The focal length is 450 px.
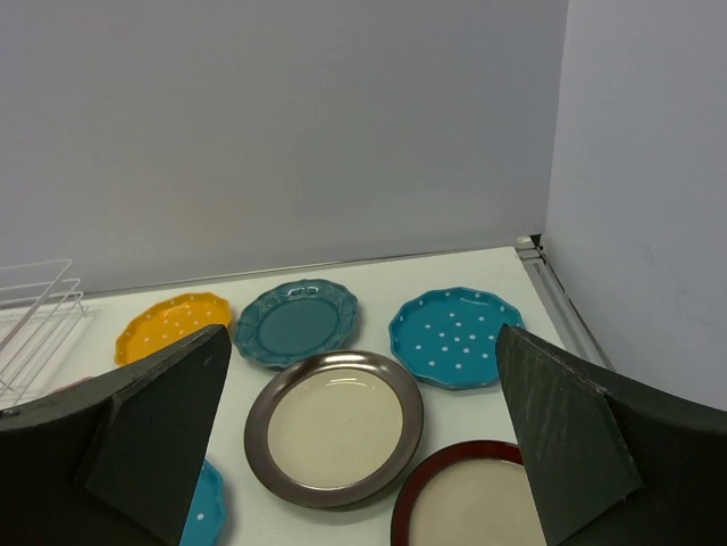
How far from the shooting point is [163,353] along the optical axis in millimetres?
113

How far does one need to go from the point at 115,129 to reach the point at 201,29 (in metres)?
0.230

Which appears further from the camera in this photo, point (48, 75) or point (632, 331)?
point (48, 75)

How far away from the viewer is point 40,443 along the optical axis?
2.52 inches

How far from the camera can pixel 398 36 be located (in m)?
0.643

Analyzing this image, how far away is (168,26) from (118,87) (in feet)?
0.428

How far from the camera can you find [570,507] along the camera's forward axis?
9.5 cm

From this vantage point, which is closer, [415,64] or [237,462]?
[237,462]

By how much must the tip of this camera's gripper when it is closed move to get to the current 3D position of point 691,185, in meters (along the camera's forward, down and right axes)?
(0.261, -0.100, 0.308)

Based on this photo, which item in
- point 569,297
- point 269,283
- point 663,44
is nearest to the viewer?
point 663,44

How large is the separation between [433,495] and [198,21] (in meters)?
0.685

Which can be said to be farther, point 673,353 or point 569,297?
point 569,297

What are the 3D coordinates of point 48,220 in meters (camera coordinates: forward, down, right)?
(0.842, -0.097, -0.592)

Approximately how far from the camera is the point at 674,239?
1.468ft

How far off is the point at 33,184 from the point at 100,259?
18.0cm

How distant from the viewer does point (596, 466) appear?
0.276 ft

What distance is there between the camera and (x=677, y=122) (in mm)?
419

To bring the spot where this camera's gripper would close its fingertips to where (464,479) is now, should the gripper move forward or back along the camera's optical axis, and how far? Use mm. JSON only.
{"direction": "forward", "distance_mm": 330}

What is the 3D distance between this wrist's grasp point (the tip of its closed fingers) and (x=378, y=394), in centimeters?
46.3

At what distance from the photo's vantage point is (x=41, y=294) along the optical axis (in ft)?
3.095

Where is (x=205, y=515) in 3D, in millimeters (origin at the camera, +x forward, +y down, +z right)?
(492, 271, -171)

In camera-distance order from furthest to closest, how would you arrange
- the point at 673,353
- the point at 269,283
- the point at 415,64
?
1. the point at 269,283
2. the point at 415,64
3. the point at 673,353

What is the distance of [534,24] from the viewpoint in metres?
0.631

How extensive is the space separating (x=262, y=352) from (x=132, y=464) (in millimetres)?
611

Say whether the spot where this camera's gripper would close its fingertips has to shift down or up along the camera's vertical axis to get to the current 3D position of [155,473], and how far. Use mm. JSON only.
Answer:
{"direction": "down", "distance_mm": 24}

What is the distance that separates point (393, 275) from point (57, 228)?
2.137 ft

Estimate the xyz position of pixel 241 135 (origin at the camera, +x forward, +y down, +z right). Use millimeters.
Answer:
(736, -223, -195)
